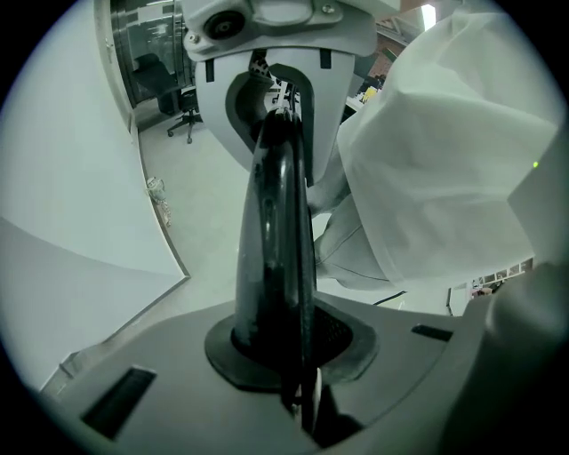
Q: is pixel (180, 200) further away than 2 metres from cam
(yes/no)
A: No.
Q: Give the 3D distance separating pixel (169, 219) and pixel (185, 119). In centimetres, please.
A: 142.4 centimetres
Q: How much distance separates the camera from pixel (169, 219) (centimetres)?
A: Around 86.4 centimetres.
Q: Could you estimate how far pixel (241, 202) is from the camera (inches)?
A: Its depth is about 43.1 inches.
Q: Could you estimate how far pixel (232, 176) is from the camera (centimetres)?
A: The depth is 117.2 centimetres.
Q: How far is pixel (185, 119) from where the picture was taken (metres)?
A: Roughly 1.212 metres.
